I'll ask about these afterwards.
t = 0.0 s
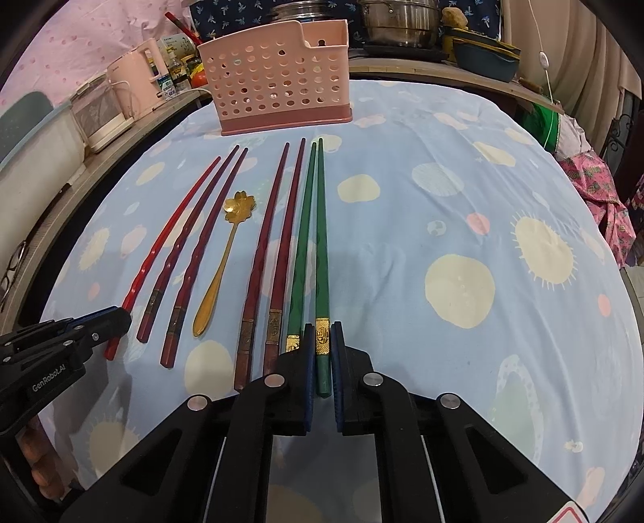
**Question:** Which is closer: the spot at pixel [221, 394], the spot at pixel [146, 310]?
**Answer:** spot at pixel [221, 394]

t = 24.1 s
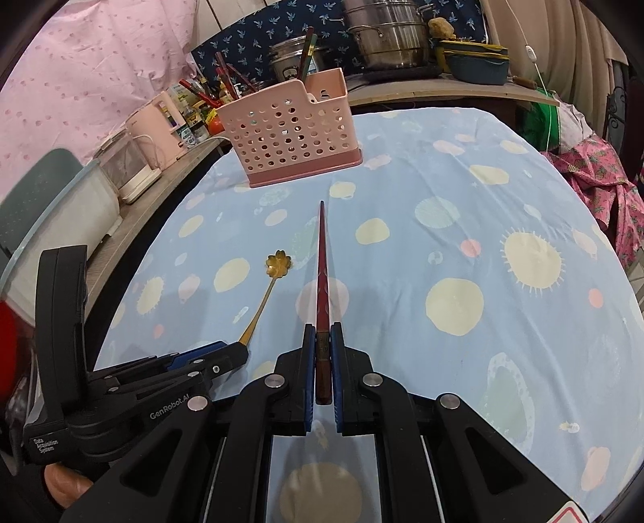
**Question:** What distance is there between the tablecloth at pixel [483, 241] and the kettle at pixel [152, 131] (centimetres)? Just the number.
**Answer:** 87.7

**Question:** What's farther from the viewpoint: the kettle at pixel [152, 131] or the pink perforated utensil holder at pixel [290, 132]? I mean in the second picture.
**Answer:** kettle

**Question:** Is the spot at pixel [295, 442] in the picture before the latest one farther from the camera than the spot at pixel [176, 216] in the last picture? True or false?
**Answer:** false

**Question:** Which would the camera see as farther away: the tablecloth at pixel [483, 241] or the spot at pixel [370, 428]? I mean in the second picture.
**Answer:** tablecloth at pixel [483, 241]

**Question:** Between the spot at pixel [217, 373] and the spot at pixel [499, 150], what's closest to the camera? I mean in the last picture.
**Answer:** spot at pixel [217, 373]

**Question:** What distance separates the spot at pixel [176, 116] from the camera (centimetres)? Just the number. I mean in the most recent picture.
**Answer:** 57.6

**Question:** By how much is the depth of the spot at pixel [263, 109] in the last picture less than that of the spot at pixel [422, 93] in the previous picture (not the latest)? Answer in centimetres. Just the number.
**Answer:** 5.7

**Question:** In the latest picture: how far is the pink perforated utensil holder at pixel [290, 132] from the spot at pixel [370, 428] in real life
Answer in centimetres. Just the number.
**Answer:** 34.3

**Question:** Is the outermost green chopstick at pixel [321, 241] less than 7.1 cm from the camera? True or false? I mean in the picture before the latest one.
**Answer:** false

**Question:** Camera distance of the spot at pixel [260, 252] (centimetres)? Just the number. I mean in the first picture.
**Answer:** 16.1

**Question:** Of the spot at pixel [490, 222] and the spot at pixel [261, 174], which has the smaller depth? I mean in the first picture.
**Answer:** spot at pixel [490, 222]

